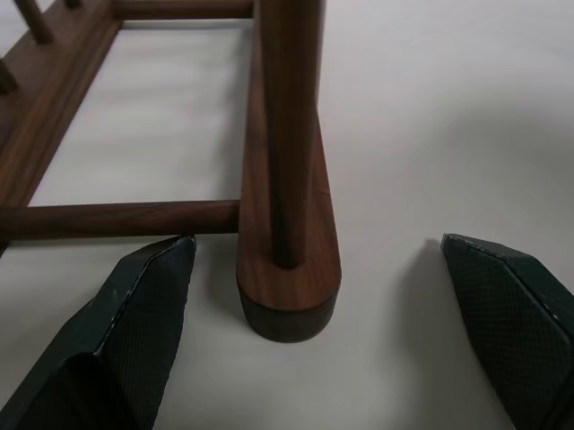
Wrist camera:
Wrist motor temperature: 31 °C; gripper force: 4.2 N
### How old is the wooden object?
Can't tell from the photo

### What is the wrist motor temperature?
31 °C

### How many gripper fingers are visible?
Two gripper fingers

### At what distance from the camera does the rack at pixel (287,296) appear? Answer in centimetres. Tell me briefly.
It's about 7.9 cm away.

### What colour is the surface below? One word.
White

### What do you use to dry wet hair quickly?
A hair dryer

